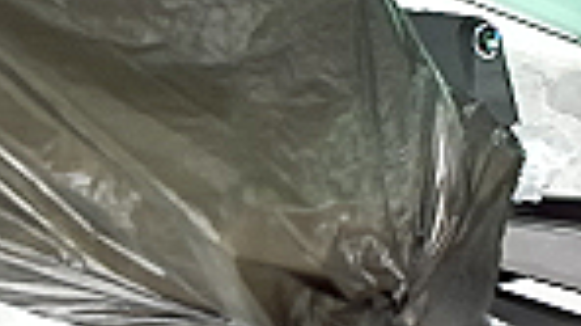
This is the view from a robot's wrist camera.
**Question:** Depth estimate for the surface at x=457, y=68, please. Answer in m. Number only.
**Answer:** 0.595

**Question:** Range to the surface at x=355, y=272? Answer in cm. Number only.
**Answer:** 13.2

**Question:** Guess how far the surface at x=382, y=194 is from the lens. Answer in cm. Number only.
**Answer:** 13.8

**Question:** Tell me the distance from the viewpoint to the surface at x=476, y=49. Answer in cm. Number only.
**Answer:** 60.4

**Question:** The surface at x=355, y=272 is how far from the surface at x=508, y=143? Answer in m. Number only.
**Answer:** 0.093

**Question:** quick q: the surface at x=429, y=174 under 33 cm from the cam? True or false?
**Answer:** True

